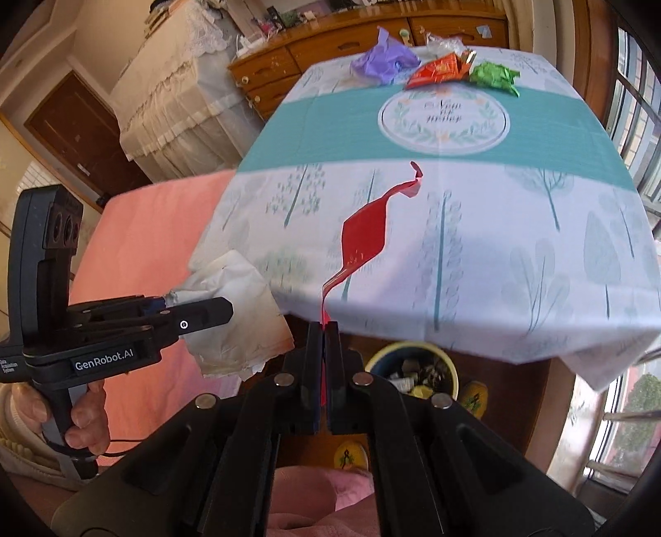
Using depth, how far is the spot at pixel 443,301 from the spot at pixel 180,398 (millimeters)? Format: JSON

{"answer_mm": 539}

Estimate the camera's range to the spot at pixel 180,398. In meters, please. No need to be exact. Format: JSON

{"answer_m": 0.42}

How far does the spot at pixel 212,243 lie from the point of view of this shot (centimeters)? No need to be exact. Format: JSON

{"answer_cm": 34}

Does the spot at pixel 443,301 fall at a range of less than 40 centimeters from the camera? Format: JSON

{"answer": true}

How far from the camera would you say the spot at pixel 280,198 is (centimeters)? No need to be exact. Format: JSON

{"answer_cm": 33}

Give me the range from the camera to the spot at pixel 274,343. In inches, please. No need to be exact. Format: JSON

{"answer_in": 7}

